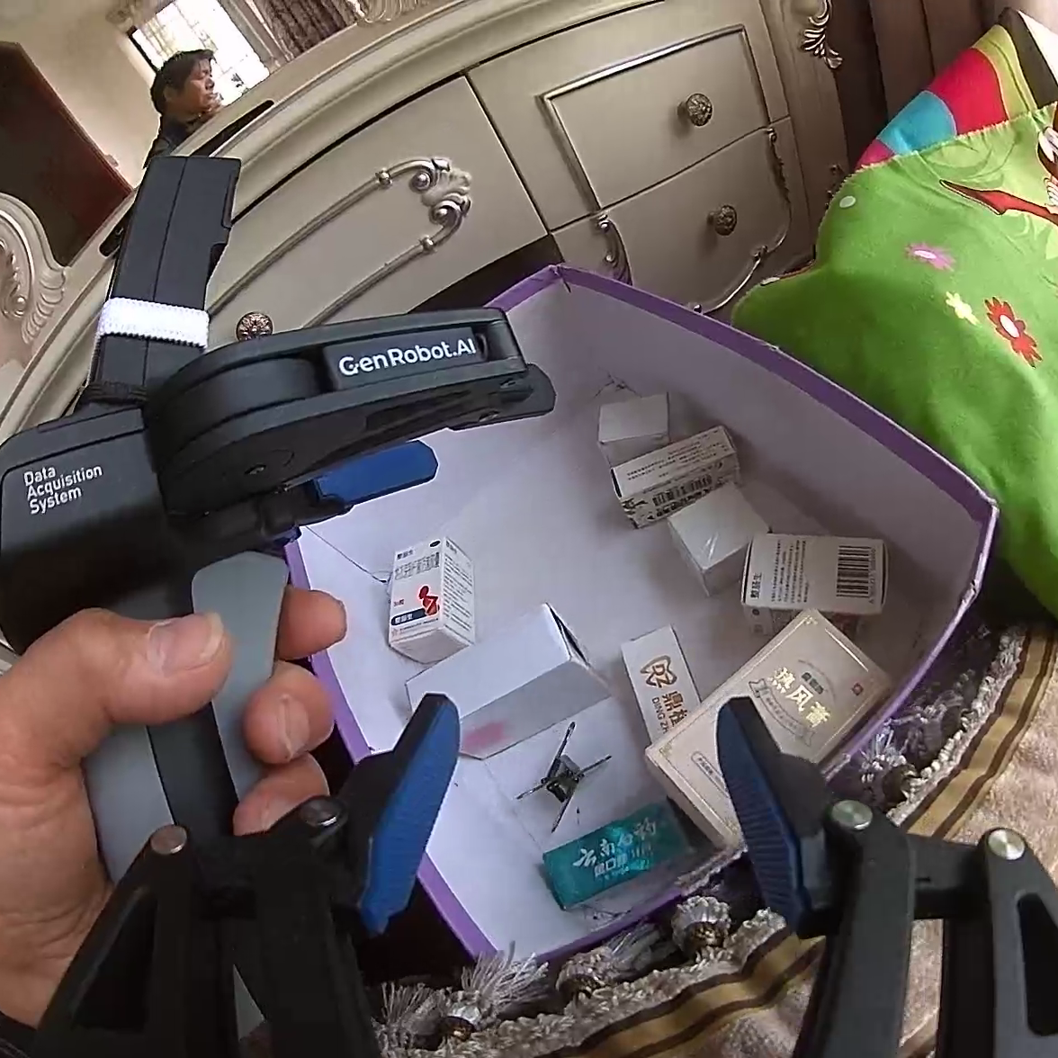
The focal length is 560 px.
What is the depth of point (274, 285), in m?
0.31
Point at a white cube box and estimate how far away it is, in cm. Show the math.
Pixel: (712, 530)
Endpoints: (685, 561), (757, 513)
Apparent span = √((757 - 685)² + (561 - 513)²) = 87 px
Actual span ≈ 4.6 cm
Depth = focal length × actual span / apparent span = 560 × 4.6 / 87 = 29.6 cm
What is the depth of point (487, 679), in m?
0.25
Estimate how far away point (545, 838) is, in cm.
26.5
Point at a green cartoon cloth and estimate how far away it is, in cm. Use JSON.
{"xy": [1008, 286], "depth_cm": 18.2}
